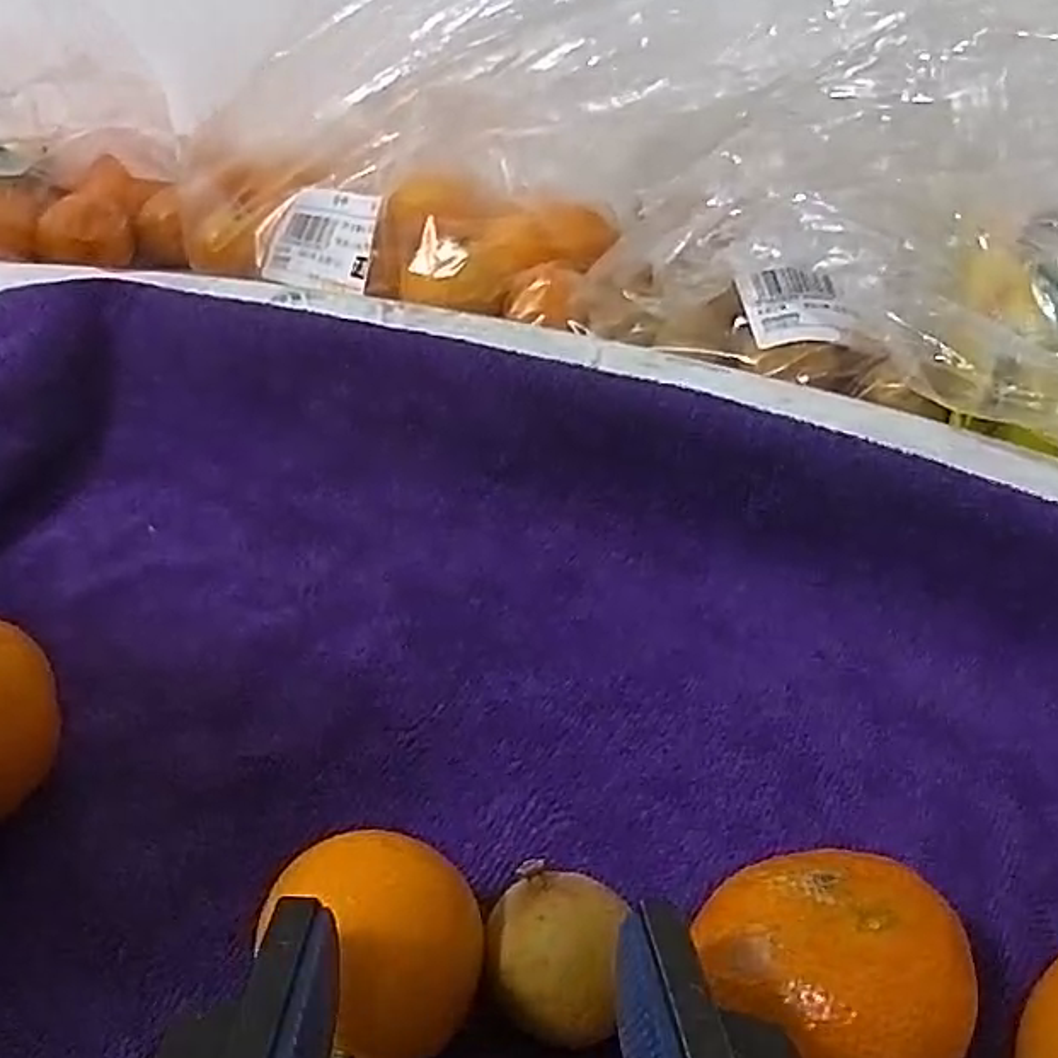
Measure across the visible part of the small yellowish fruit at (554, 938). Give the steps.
Actual size ≈ 2.4 cm
Edges: (543, 1043), (562, 872)
Apparent size = √((562 - 543)² + (1043 - 872)²) = 172 px
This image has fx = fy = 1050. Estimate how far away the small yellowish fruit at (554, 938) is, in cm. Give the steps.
Distance = focal length × actual size / apparent size = 1050 × 2.4 / 172 = 14.7 cm
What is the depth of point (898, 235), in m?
0.25
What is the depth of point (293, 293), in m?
0.29
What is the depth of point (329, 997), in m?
0.11
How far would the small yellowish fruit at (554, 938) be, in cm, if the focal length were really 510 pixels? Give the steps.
Distance = focal length × actual size / apparent size = 510 × 2.4 / 172 = 7.1 cm
